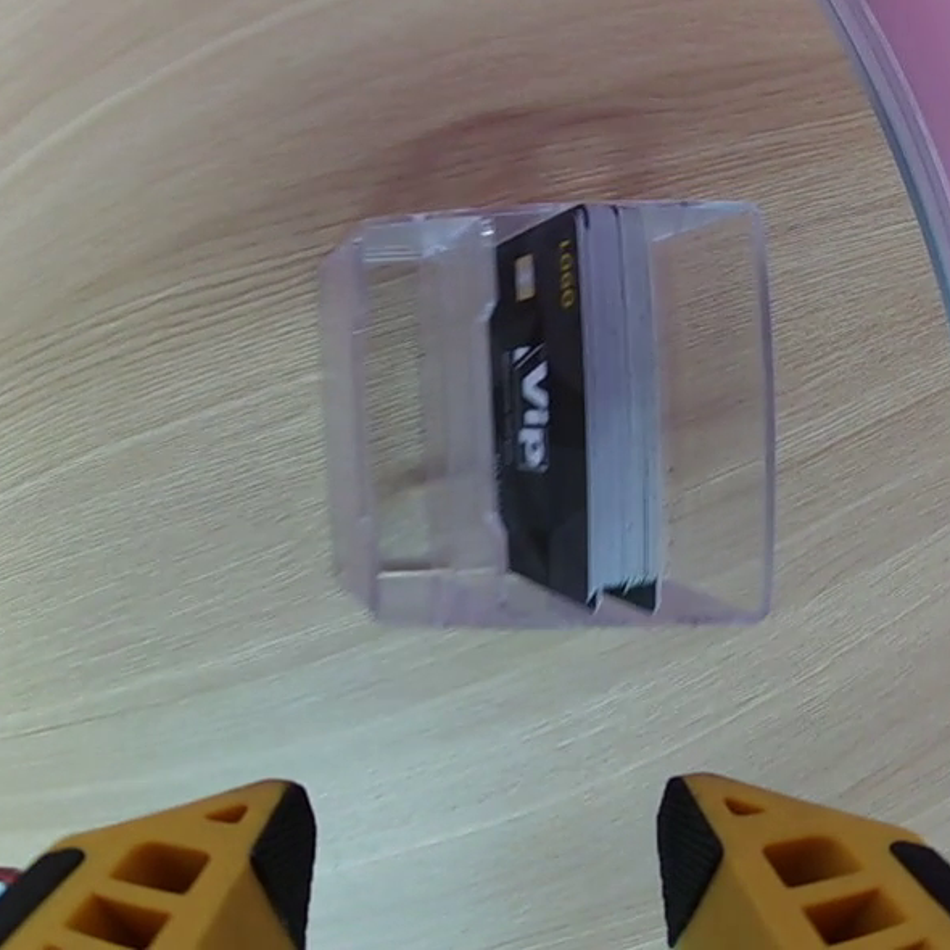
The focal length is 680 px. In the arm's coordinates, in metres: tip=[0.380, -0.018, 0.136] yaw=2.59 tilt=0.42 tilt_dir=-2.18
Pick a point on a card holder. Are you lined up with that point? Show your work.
Card holder: pixel (466, 435)
Going straight down, the gripper lands at: (476, 605)
Gap right in the picture ≈ -0.003 m
Gap up in the picture ≈ 0.055 m
Picture right, in the arm's axes = (cos(yaw), sin(yaw)) = (cos(2.59), sin(2.59)) = (-0.852, 0.524)
Picture up, in the arm's axes = (-sin(yaw), cos(yaw)) = (-0.524, -0.852)
Move = gap right * picture right + gap up * picture up = -0.003 * (-0.852, 0.524) + 0.055 * (-0.524, -0.852) = (-0.026, -0.048) m
New position = tip + move = (0.380, -0.018) + (-0.026, -0.048) = (0.354, -0.066) m
Length of the move = sqrt((-0.026)^2 + (-0.048)^2) = 0.055 m
Lined up (within 0.02 m)? 0.055 >= 0.02, so no
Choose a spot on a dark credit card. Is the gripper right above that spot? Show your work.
Dark credit card: pixel (538, 359)
Going straight down, the gripper lands at: (476, 605)
Gap right in the picture ≈ 0.014 m
Gap up in the picture ≈ 0.072 m
Picture right, in the arm's axes = (cos(yaw), sin(yaw)) = (cos(2.59), sin(2.59)) = (-0.852, 0.524)
Picture up, in the arm's axes = (-sin(yaw), cos(yaw)) = (-0.524, -0.852)
Move = gap right * picture right + gap up * picture up = 0.014 * (-0.852, 0.524) + 0.072 * (-0.524, -0.852) = (-0.050, -0.054) m
New position = tip + move = (0.380, -0.018) + (-0.050, -0.054) = (0.330, -0.072) m
Length of the move = sqrt((-0.050)^2 + (-0.054)^2) = 0.074 m
Lined up (within 0.02 m)? 0.074 >= 0.02, so no
